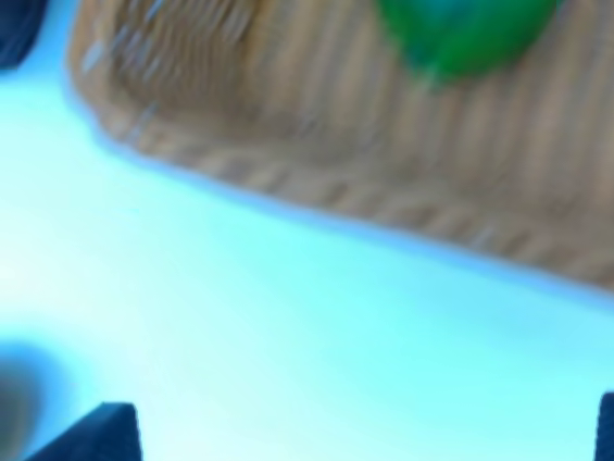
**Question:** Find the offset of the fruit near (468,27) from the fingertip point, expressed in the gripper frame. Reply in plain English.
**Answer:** The fruit near (468,27) is 0.042 m right, 0.060 m up and 0.138 m forward.

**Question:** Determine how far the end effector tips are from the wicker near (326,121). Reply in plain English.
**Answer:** The wicker near (326,121) is 0.168 m away.

